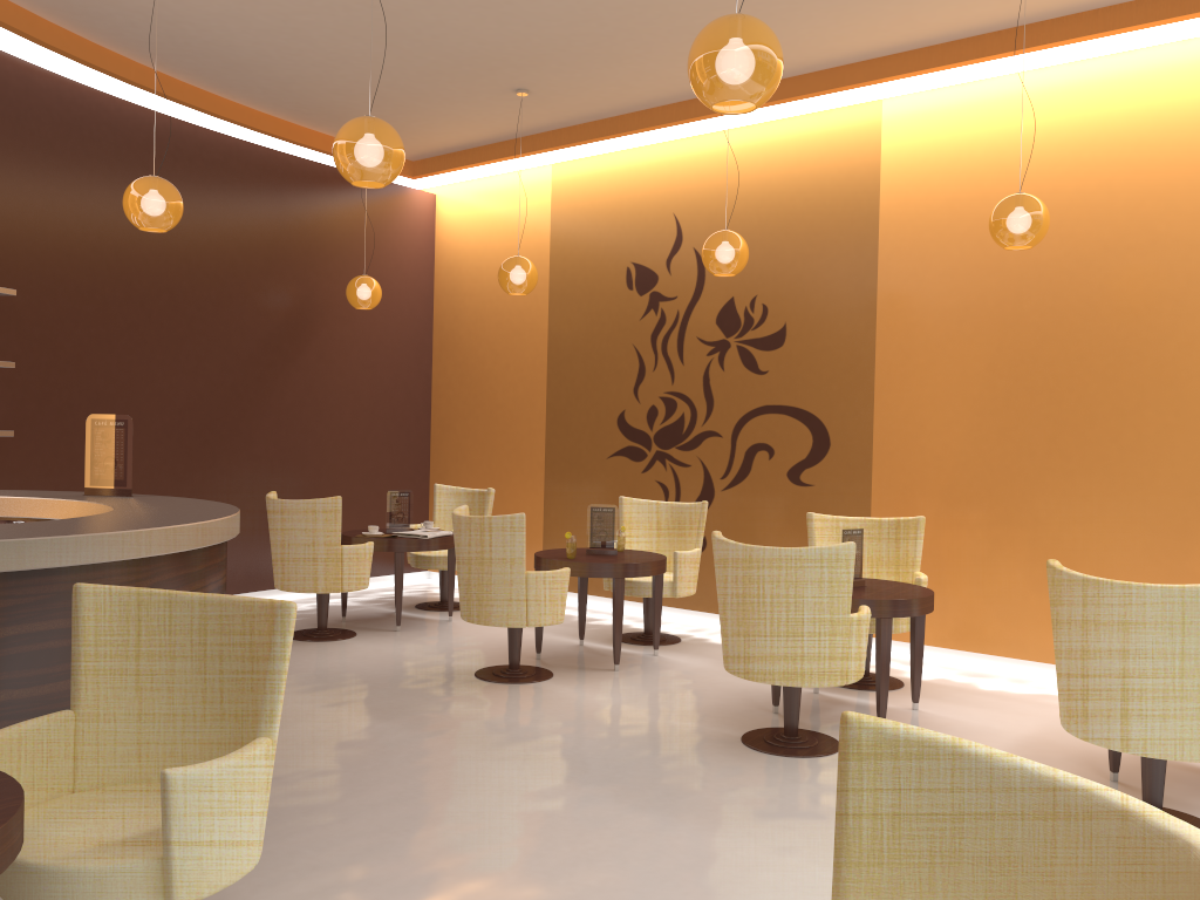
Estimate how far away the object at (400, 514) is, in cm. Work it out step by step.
Endpoints: (399, 490), (399, 531)
True size ~ 31.5 cm
Apparent size = 531 - 490 = 41 px
Focal length ~ 1040 px
Distance = focal length * true size / apparent size = 1040 * 31.5 / 41 = 799.0 cm
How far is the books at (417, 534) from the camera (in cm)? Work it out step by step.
Endpoints: (389, 532), (452, 534)
True size ~ 48.0 cm
Apparent size = sqrt((452 - 389)**2 + (534 - 532)**2) = 63 px
Distance = focal length * true size / apparent size = 1040 * 48.0 / 63 = 792.4 cm
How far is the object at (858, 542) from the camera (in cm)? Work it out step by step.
Endpoints: (855, 528), (855, 579)
True size ~ 27.8 cm
Apparent size = 579 - 528 = 51 px
Distance = focal length * true size / apparent size = 1040 * 27.8 / 51 = 566.9 cm
